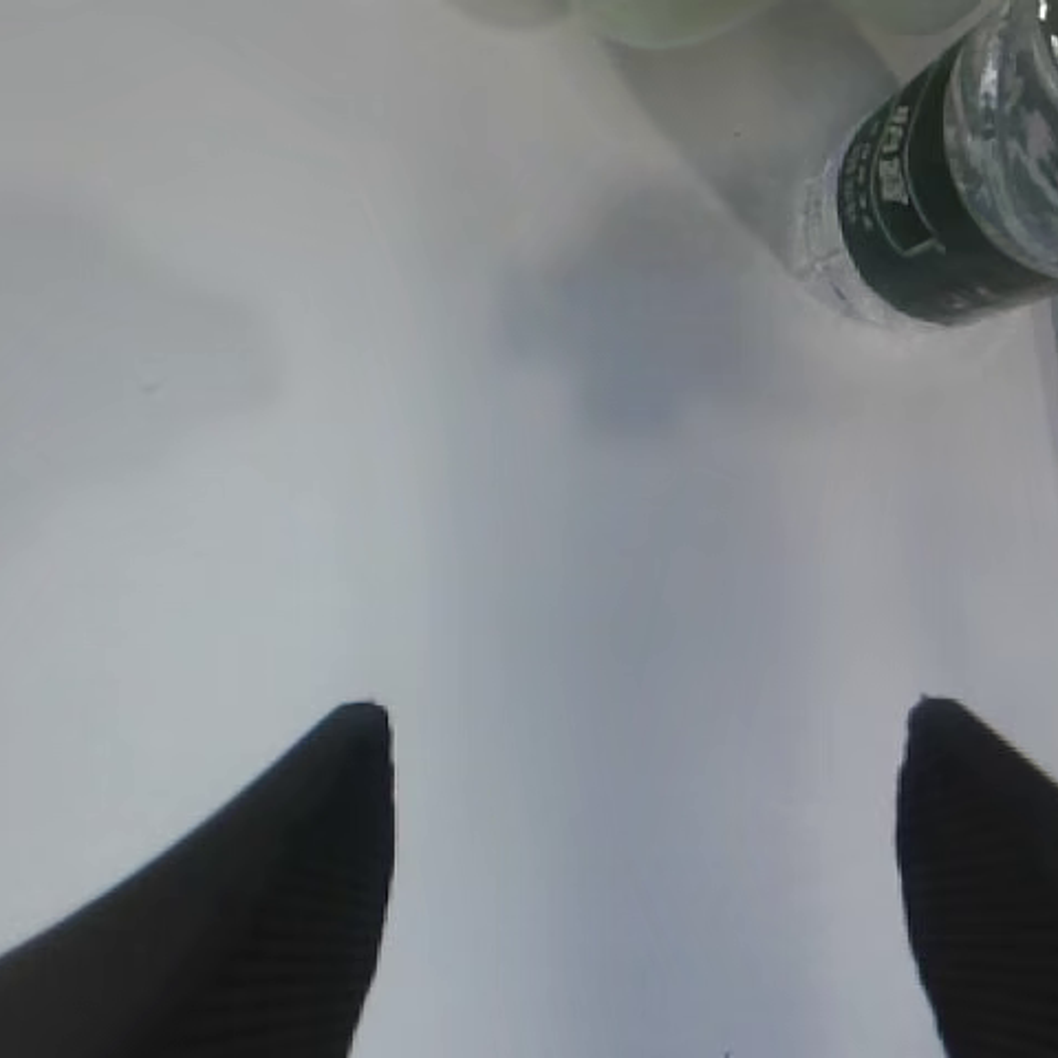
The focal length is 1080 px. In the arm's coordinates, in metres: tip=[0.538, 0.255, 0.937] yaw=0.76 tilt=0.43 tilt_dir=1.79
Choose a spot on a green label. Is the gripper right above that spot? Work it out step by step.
Green label: at (920, 247)
Going straight down, the gripper lands at: (497, 613)
Error right in the image: about 0.088 m
Error up in the image: about 0.086 m
Image right, in the arm's axes = (cos(yaw), sin(yaw)) = (cos(0.76), sin(0.76)) = (0.725, 0.689)
Image up, in the arm's axes = (-sin(yaw), cos(yaw)) = (-0.689, 0.725)
Move = error right * image right + error up * image up = 0.088 * (0.725, 0.689) + 0.086 * (-0.689, 0.725) = (0.005, 0.123) m
Target = tip + move = (0.538, 0.255) + (0.005, 0.123) = (0.543, 0.378) m
Length of the move = sqrt(0.005^2 + 0.123^2) = 0.123 m
Lined up (within 0.02 m)? 0.123 >= 0.02, so no
